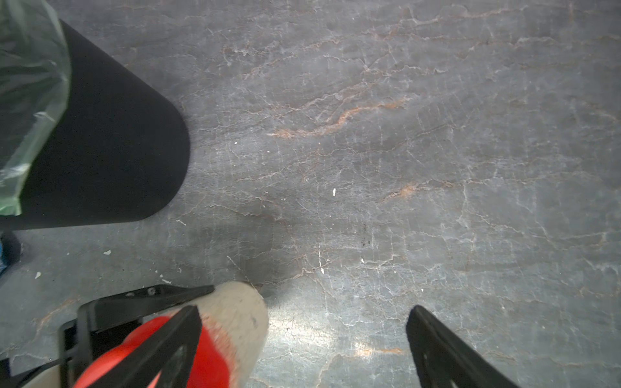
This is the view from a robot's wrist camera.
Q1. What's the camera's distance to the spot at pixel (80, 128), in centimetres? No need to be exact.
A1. 16 cm

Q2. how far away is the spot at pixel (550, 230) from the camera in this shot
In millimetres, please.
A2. 232 mm

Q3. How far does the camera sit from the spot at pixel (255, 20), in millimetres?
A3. 302 mm

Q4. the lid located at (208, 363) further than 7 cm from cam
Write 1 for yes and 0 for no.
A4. 1

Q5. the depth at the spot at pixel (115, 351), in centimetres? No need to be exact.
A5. 10 cm

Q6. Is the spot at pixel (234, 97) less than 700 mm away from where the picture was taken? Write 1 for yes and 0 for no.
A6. 1

